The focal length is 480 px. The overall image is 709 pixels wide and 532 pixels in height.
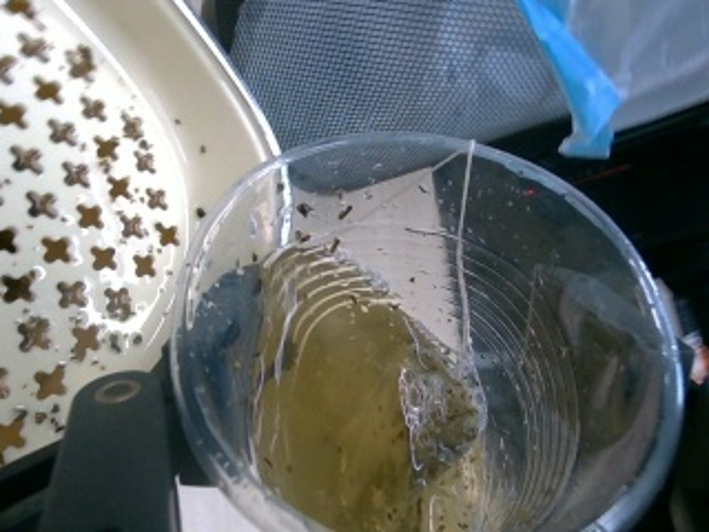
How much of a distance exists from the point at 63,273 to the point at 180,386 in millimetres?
60

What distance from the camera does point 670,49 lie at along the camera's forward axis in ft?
0.666

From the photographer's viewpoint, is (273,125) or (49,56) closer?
(49,56)

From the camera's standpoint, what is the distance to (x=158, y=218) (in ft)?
0.453

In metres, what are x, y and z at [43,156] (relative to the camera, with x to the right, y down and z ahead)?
(-0.075, -0.027, 0.116)

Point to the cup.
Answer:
(422, 333)

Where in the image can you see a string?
(466, 262)

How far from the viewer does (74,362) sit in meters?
0.111

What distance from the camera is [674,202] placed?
5.180ft

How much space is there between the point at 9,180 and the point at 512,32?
224 millimetres

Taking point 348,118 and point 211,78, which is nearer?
point 211,78

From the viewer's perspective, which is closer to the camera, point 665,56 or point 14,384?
point 14,384

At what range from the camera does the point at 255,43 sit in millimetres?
294

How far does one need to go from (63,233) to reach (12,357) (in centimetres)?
3.1

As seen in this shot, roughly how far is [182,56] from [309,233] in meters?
0.065

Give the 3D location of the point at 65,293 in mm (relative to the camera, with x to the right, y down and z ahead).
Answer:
(-68, 6, 113)

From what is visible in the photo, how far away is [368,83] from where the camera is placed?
0.279 m

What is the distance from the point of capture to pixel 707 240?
4.783 ft

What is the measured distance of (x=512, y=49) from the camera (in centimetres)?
24.4
